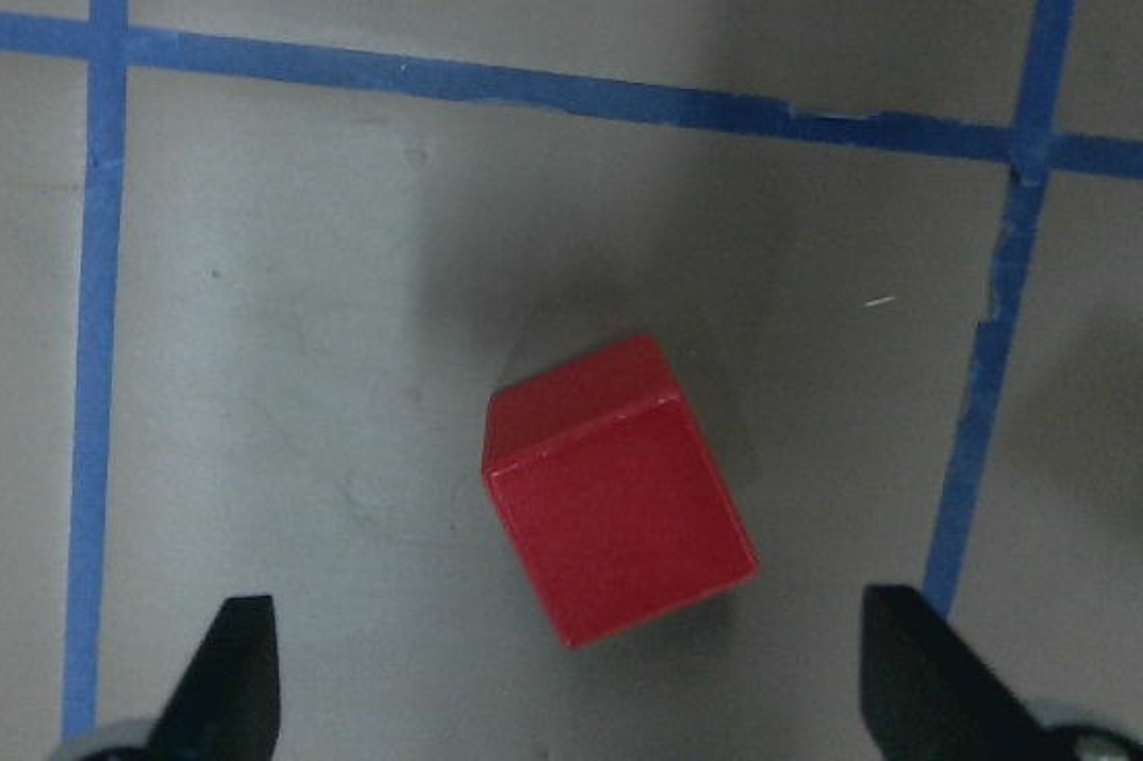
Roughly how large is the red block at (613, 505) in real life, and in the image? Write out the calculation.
Actual size ≈ 6.5 cm
Edges: (556, 370), (660, 613)
Size in pixels = sqrt((660 - 556)^2 + (613 - 370)^2) = 264 px
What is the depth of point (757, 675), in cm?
27.5
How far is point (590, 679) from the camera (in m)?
0.28
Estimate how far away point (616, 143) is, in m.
0.25
